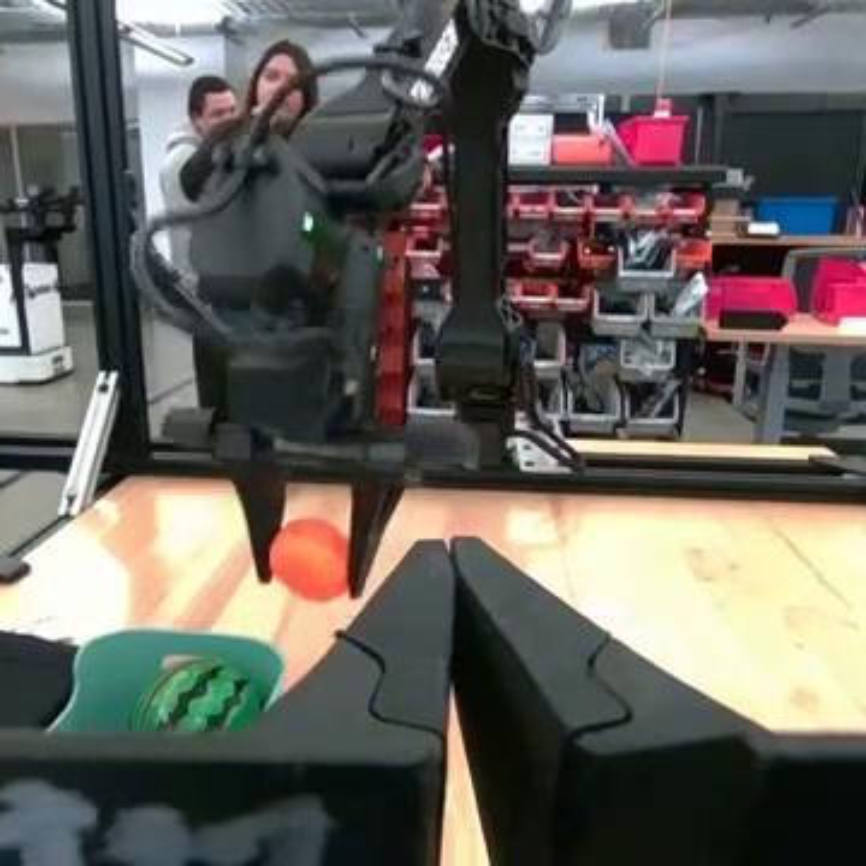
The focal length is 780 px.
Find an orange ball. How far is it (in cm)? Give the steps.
Location: (309, 552)
Edge pixels: (270, 559), (345, 559)
Apparent span = 345 - 270 = 75 px
Actual span ~ 4.2 cm
Depth = focal length * actual span / apparent span = 780 * 4.2 / 75 = 43.7 cm
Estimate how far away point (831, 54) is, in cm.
419.5
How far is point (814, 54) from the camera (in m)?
4.211
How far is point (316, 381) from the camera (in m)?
0.380
